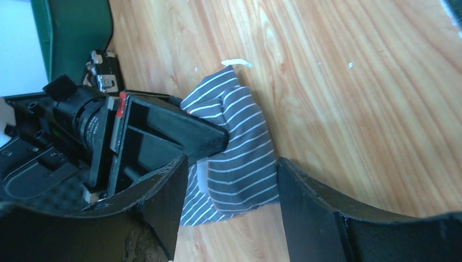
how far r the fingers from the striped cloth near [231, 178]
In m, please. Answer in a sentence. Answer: Right now, the striped cloth near [231, 178] is 0.013 metres from the gripper tips.
